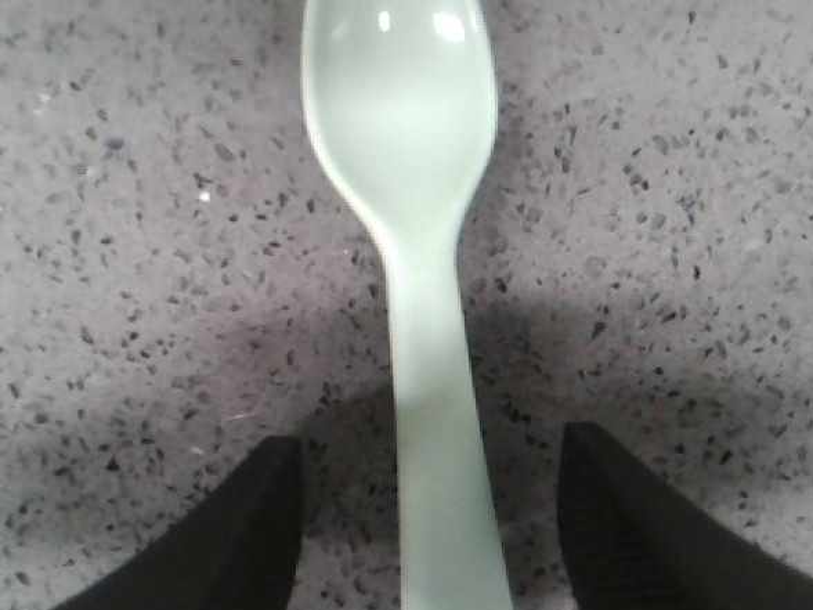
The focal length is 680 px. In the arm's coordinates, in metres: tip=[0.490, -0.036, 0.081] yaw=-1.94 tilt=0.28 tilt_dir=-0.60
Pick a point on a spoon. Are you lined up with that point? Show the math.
Spoon: pixel (397, 72)
Spot straight below the gripper: (428, 471)
Offset right in the image ≈ -0.006 m
Offset up in the image ≈ 0.069 m
Image right, in the arm's axes = (cos(yaw), sin(yaw)) = (cos(-1.94), sin(-1.94)) = (-0.361, -0.933)
Image up, in the arm's axes = (-sin(yaw), cos(yaw)) = (0.933, -0.361)
Move = offset right × image right + offset up × image up = -0.006 × (-0.361, -0.933) + 0.069 × (0.933, -0.361) = (0.067, -0.019) m
Goal = tip + move = (0.490, -0.036) + (0.067, -0.019) = (0.557, -0.055) m
Distance to move = √(0.067² + (-0.019)²) = 0.070 m
Lined up (within 0.02 m)? 0.070 ≥ 0.02, so no
